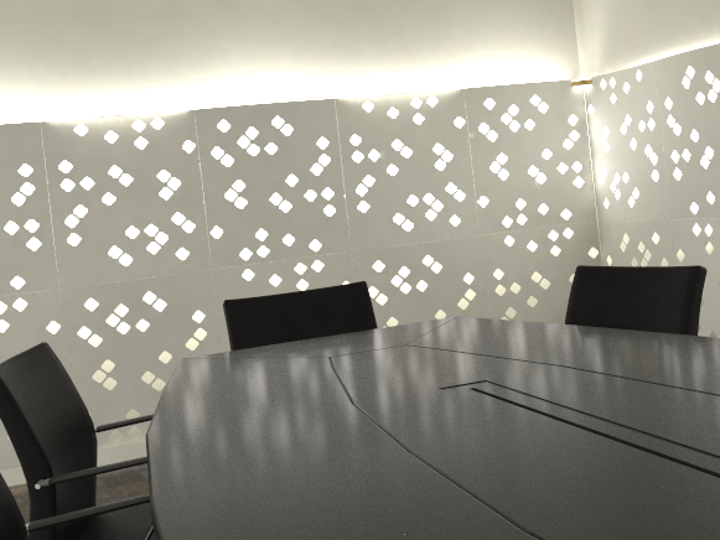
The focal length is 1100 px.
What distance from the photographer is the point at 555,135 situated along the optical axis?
493 centimetres

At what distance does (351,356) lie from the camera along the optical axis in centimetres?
243

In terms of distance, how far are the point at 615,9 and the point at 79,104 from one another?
2327 mm

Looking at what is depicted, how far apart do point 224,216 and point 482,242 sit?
1.15m

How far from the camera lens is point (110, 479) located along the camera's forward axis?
4345 millimetres

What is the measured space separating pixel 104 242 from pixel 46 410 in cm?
211

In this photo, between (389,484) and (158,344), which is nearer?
(389,484)

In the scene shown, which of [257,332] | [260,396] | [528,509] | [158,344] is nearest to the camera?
[528,509]

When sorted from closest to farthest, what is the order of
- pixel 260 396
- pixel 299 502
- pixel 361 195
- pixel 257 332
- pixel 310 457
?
pixel 299 502 → pixel 310 457 → pixel 260 396 → pixel 257 332 → pixel 361 195

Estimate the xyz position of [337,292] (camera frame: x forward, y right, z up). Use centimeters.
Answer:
(312, -6, -6)

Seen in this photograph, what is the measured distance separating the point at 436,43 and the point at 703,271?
2601 millimetres

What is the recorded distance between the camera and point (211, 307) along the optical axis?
450 centimetres

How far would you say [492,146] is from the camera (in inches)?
191

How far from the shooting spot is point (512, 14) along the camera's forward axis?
16.4 feet

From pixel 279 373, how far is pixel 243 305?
0.76 m

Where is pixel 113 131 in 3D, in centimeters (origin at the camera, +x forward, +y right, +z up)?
(437, -98, 55)

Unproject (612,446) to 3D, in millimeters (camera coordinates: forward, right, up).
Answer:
(1423, 326, -227)

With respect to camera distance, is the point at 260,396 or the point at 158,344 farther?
the point at 158,344

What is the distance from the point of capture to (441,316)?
4955 millimetres

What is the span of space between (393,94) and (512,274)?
96cm

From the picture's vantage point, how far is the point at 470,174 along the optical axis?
15.8ft

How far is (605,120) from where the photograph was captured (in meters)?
4.84

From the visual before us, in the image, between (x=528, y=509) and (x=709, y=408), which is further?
(x=709, y=408)
